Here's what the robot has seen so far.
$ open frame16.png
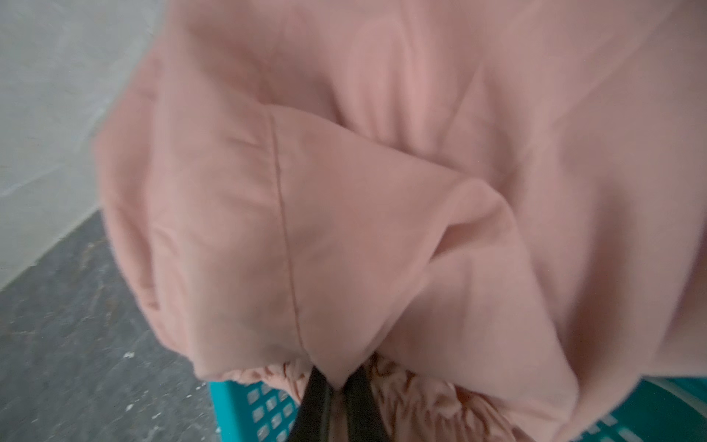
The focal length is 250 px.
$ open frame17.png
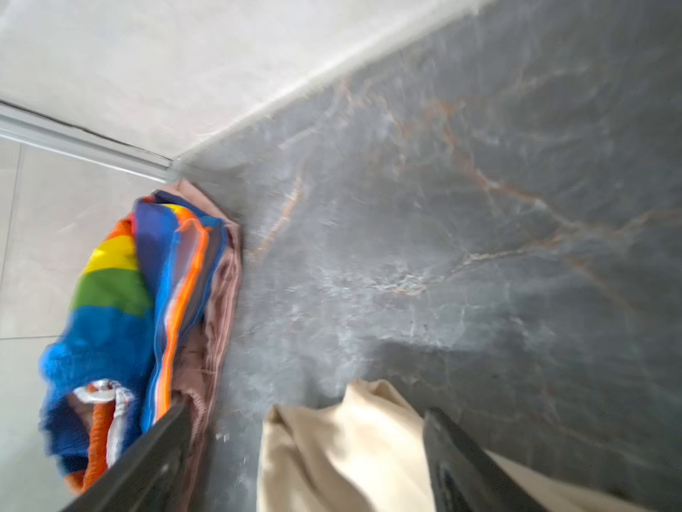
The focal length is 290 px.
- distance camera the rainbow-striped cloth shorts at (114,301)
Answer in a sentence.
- The depth is 22.8 centimeters.
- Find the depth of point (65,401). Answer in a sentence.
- That's 19.0 centimeters.
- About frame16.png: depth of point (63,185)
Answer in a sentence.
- It's 34.2 centimeters away.
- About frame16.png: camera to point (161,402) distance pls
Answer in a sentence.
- It's roughly 28.0 centimeters from the lens.
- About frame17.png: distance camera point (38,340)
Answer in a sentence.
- That's 38.3 centimeters.
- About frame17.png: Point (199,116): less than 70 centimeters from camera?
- Yes
